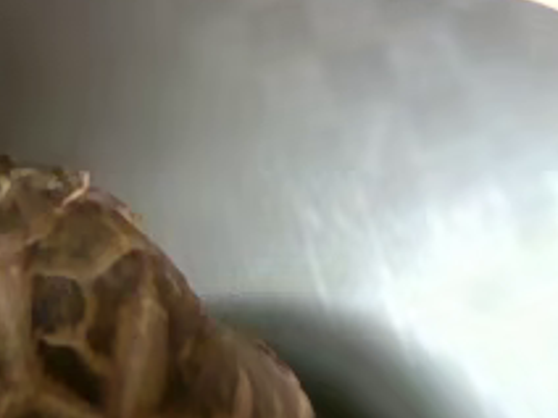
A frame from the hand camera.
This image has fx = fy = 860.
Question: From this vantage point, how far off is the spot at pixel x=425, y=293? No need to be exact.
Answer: 183 mm

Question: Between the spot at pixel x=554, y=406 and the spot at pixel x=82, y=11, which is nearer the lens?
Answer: The spot at pixel x=82, y=11

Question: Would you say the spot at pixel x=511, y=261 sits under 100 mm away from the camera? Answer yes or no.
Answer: No

